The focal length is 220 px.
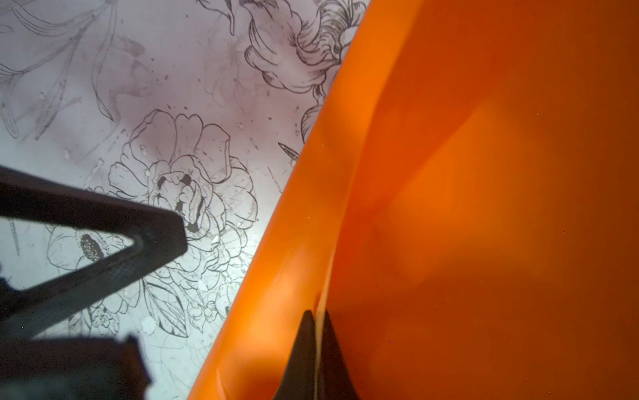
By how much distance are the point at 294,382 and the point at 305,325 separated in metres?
0.022

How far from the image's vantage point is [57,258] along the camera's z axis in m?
0.169

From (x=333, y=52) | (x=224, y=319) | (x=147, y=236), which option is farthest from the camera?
(x=224, y=319)

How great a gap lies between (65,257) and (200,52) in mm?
173

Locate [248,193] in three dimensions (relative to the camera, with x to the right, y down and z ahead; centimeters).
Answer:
(-4.0, 0.0, 13.6)

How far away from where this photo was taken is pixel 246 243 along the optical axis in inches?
5.44

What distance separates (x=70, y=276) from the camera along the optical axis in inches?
2.88

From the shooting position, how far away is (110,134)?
154 millimetres

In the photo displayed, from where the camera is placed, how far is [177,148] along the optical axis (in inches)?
5.67

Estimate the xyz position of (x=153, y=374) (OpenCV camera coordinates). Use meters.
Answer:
(-0.112, 0.118, 0.157)

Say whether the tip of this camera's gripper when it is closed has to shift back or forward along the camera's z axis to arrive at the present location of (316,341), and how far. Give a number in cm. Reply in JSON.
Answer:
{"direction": "back", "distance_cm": 1.9}

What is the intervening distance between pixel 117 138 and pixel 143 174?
3.0cm

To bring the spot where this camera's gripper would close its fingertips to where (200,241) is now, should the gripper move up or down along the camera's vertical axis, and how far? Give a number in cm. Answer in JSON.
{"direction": "up", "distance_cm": 2.2}

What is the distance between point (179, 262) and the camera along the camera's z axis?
148 millimetres

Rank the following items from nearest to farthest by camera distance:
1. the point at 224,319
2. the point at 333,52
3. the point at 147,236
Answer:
the point at 147,236
the point at 333,52
the point at 224,319

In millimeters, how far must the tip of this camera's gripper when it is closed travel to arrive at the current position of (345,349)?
41

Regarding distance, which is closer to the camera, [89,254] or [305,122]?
[305,122]

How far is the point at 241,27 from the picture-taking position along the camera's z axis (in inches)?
5.18

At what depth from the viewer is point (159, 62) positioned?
0.470ft

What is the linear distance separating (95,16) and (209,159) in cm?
12.4

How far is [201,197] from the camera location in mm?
143

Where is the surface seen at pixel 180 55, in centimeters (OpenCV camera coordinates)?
(-8.3, -8.1, 14.0)

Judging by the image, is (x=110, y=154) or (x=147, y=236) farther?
(x=110, y=154)

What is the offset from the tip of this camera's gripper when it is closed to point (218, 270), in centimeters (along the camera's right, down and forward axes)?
(-5.9, -0.5, 4.9)

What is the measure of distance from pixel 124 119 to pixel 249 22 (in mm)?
103

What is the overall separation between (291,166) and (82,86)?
15.9 cm
